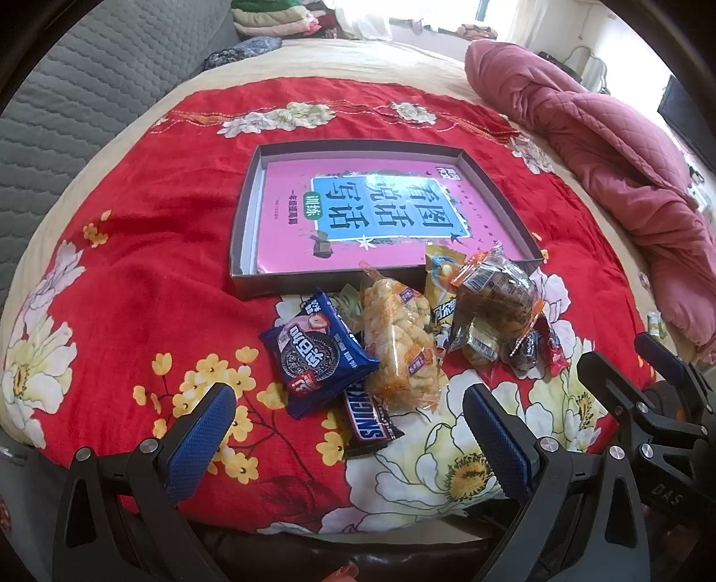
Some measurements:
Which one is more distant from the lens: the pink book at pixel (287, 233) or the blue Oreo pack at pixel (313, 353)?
pink book
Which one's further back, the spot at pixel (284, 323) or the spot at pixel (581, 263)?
spot at pixel (581, 263)
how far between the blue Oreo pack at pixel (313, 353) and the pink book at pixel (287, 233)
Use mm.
139
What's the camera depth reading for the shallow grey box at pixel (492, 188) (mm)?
305
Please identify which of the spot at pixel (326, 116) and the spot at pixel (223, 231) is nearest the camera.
spot at pixel (223, 231)
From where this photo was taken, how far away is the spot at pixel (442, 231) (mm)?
281
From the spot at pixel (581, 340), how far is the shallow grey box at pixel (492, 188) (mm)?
218
